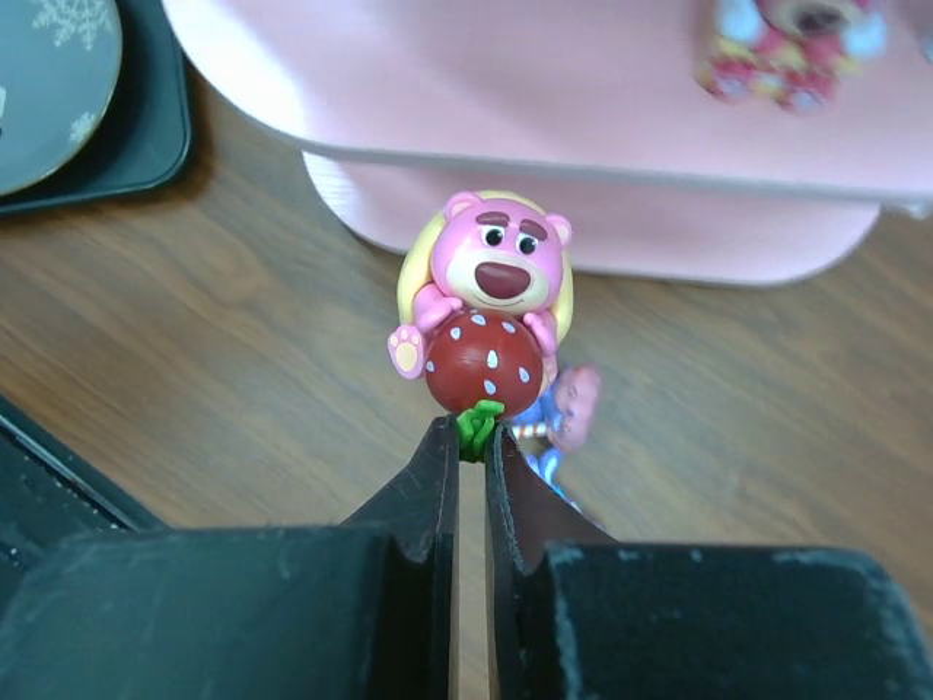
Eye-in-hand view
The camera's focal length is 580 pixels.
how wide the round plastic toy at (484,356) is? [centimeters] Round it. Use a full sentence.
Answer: In reality, the round plastic toy at (484,356) is 3 centimetres wide.
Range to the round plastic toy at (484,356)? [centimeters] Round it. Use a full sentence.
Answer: The depth at the round plastic toy at (484,356) is 14 centimetres.
